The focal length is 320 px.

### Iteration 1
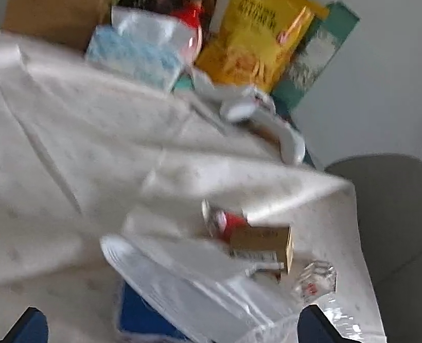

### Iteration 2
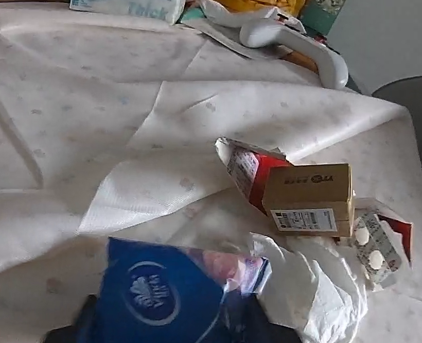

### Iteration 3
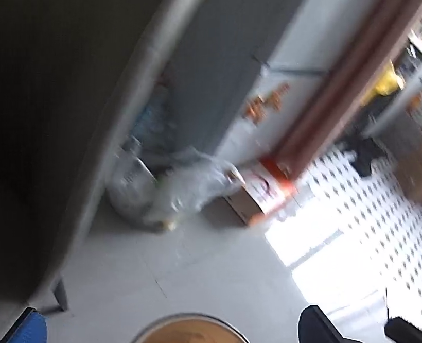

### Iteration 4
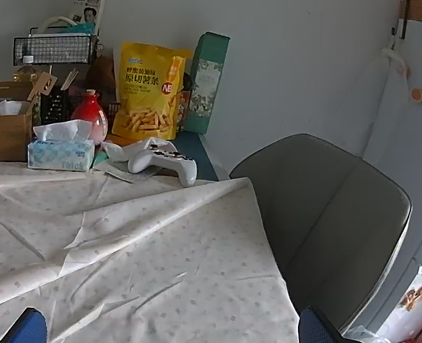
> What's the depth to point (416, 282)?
Roughly 941 millimeters.
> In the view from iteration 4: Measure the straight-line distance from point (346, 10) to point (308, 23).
Estimated: 187 millimeters.
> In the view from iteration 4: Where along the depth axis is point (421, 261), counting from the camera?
Depth: 914 millimeters.
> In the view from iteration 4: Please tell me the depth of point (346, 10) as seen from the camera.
Roughly 1056 millimeters from the viewpoint.
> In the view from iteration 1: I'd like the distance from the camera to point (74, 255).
Its depth is about 174 millimeters.
